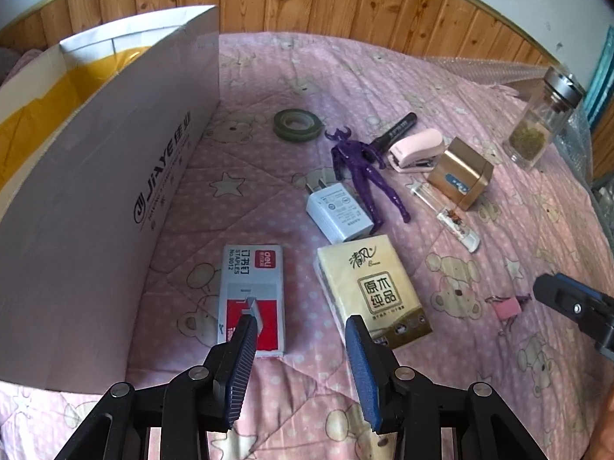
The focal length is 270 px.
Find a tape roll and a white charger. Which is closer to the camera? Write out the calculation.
Tape roll: at (298, 123), depth ≈ 25.2 cm
White charger: at (339, 212), depth ≈ 18.3 cm
Comparison: 18.3 < 25.2
Answer: white charger
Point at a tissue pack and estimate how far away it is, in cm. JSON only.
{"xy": [372, 290], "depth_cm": 15.0}
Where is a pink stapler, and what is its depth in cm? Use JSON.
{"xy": [416, 151], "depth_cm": 22.1}
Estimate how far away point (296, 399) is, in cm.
13.9
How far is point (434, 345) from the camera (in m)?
0.16
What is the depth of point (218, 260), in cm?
17.6
